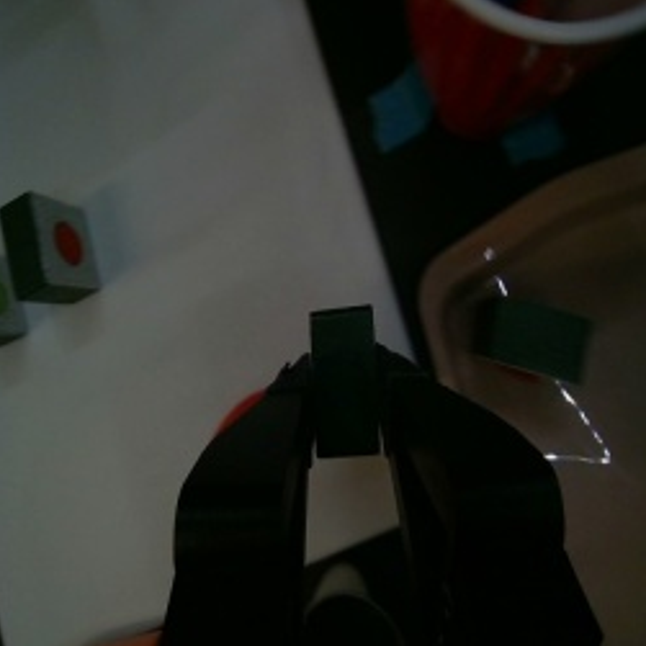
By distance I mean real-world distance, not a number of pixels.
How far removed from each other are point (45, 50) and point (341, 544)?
0.863 ft

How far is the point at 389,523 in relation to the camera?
0.193m

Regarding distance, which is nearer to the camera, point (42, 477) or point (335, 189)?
point (335, 189)

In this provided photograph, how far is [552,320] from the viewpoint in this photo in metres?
0.151

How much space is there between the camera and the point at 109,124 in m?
0.222

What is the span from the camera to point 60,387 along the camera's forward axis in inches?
8.91

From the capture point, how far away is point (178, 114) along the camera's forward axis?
0.215 metres

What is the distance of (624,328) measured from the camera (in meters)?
0.176

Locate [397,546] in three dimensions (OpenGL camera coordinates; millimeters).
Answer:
(36, -81, -192)

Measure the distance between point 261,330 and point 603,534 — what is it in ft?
0.567

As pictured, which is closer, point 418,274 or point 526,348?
point 526,348

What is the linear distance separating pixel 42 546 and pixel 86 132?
0.585ft

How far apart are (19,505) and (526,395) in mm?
279

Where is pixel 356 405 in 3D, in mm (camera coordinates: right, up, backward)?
(10, -19, -124)

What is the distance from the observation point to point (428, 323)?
0.183 m

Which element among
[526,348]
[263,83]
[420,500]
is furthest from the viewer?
[263,83]

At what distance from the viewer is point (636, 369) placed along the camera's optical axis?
0.175 metres

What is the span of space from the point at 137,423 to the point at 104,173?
105mm

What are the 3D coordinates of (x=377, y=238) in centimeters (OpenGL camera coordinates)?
(2.6, 3.1, -19.6)

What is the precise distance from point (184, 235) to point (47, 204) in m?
0.066

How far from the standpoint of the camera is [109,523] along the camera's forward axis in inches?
8.65

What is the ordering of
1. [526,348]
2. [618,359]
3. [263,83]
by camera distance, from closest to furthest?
[526,348] → [618,359] → [263,83]

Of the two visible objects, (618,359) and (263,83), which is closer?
(618,359)
